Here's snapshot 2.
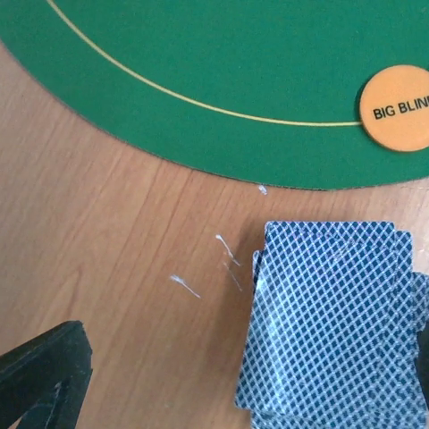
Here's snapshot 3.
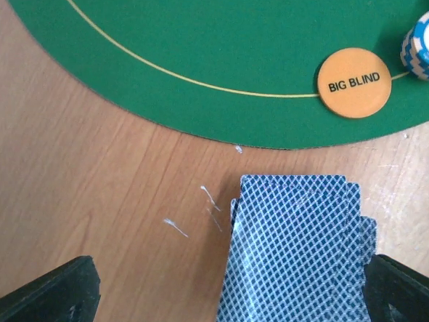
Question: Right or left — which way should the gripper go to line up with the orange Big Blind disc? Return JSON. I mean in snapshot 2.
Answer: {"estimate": "right"}

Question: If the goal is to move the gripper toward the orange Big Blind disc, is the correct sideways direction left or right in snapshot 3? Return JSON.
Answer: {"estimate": "right"}

